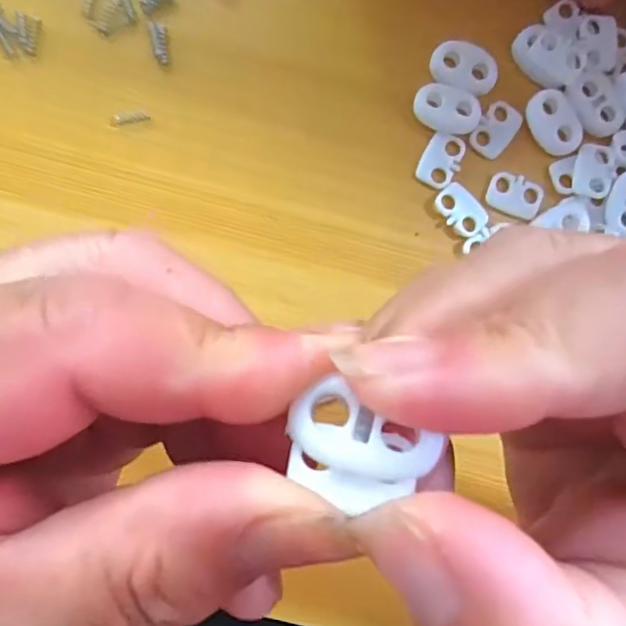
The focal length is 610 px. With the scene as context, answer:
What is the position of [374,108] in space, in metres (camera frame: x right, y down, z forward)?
(0.021, -0.069, 0.206)

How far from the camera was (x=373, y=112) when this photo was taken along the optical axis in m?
0.21

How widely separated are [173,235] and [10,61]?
0.08 m

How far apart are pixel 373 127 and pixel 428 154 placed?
21 millimetres

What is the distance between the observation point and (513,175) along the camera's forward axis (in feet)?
0.67

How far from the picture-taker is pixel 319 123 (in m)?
0.21

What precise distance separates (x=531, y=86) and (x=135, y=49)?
0.436 ft

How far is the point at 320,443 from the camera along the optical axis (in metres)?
0.09

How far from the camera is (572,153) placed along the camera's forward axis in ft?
0.67

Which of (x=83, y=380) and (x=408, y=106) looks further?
(x=408, y=106)

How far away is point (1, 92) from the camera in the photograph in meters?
0.20

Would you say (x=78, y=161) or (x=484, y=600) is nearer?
(x=484, y=600)

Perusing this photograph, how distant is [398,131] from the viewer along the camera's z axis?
20.5 cm

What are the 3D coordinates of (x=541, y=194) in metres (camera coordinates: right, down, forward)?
(0.077, -0.040, 0.205)

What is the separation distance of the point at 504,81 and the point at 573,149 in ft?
0.11

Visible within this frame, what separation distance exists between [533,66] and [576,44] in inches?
0.62

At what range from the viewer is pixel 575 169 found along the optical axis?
0.20 m

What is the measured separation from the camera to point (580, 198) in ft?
0.67

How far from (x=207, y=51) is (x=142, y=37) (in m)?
0.02

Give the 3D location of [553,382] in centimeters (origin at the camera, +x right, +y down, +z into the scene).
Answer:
(2.9, 0.8, 7.3)

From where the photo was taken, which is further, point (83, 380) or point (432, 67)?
point (432, 67)
